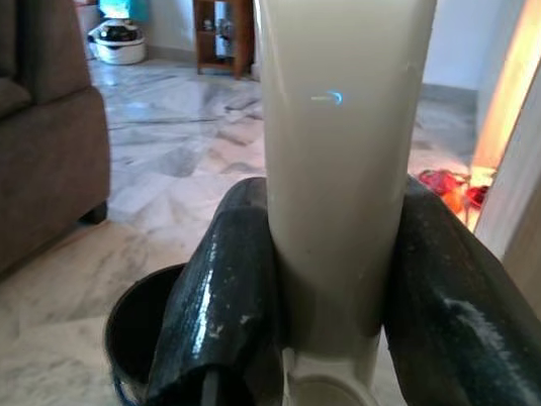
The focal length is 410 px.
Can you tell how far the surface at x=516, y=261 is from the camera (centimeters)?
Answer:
85.8 cm
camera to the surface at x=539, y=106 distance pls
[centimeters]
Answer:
86.1 cm
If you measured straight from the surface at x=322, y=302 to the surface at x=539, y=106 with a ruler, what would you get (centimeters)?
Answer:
100.0 cm
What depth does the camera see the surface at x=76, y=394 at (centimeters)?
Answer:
90.9 cm
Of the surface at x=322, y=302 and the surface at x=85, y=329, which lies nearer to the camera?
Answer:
the surface at x=322, y=302
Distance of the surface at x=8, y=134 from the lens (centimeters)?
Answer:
95.7 cm
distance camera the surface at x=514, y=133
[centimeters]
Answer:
103.0 cm
